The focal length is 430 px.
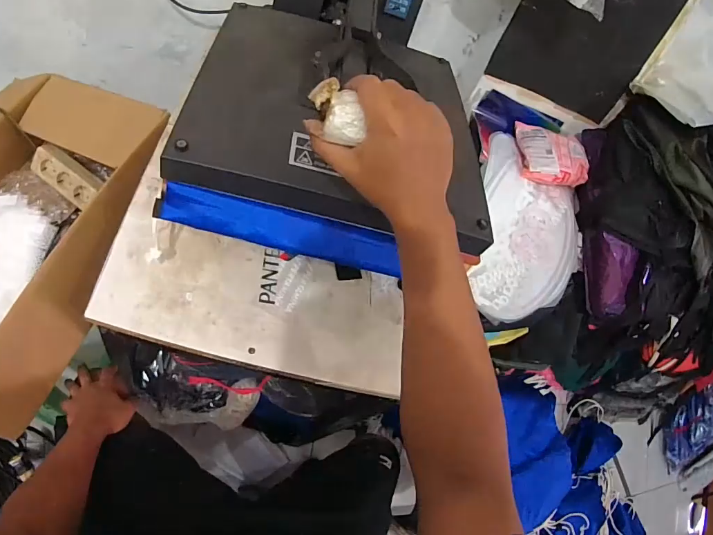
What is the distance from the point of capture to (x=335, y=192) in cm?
44.6

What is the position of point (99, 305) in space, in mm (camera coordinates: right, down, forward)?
(-319, 51, 464)

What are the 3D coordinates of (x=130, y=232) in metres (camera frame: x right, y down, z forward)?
(-0.309, -0.049, 0.527)

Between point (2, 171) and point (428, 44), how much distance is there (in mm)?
976

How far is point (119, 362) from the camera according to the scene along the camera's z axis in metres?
0.606

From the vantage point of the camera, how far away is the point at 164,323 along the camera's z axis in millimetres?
488

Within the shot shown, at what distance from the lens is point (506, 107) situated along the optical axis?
0.941 m

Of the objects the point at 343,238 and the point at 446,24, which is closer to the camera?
the point at 343,238

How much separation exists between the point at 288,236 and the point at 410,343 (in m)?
0.182

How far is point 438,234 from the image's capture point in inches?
13.43

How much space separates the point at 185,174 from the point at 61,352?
34.0 cm

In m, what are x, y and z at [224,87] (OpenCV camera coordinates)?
(-0.150, -0.219, 0.464)

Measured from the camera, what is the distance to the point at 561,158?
0.885 m

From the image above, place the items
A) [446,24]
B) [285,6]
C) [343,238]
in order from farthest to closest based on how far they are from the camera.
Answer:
[446,24], [285,6], [343,238]

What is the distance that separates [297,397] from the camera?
2.581 ft

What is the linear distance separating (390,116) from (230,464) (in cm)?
95.5

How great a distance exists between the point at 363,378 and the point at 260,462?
623mm

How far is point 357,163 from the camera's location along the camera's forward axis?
352mm

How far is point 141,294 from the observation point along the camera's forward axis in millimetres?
494

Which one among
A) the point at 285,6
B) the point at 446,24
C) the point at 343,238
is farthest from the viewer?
the point at 446,24

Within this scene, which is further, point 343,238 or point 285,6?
point 285,6

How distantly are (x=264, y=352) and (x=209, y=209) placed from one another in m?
0.197
